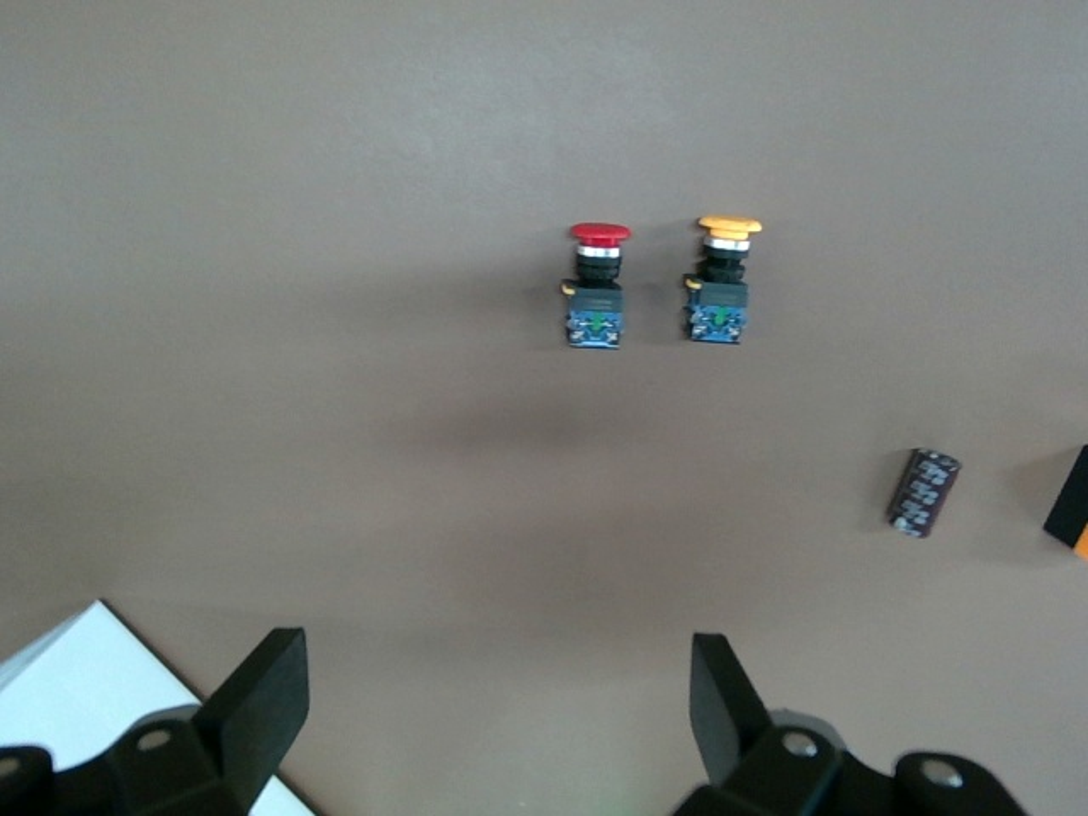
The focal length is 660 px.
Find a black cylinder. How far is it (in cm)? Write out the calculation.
Position in the image: (927, 492)
Edge pixels: (903, 533), (939, 452)
Span in pixels = √((939 - 903)² + (533 - 452)²) = 89 px
Physical span ≈ 6.5 cm
Depth = focal length · physical span / span in pixels = 660 · 6.5 / 89 = 48.2 cm
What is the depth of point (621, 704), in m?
0.561
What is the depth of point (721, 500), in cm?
50.1
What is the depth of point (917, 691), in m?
0.568
